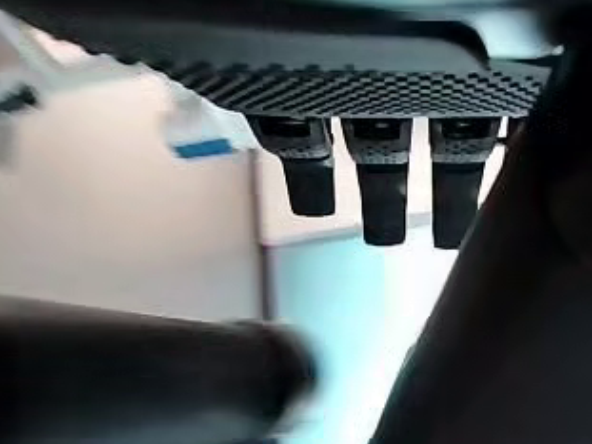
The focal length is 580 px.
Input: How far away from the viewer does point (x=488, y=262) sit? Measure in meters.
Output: 0.059 m.
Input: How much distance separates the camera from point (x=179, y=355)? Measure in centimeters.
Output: 9.6 cm.
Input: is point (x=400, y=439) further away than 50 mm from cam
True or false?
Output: True.
